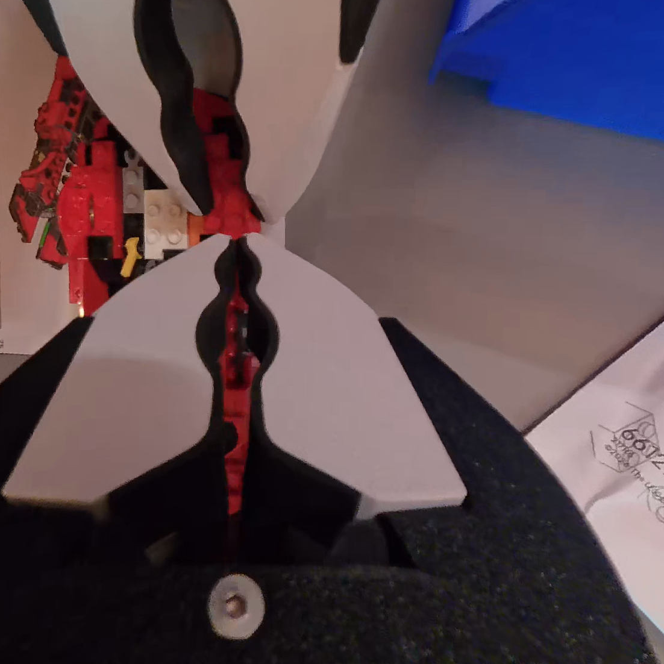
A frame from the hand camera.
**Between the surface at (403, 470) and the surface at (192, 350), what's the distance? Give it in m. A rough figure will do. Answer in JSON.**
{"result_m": 0.04}

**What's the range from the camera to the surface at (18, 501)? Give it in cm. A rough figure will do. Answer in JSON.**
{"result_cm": 6}

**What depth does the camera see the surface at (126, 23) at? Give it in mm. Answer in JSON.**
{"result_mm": 92}

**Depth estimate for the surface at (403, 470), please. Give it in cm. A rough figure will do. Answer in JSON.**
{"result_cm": 7}

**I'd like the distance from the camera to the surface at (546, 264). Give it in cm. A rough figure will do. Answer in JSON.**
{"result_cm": 17}

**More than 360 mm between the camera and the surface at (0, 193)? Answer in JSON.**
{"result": false}

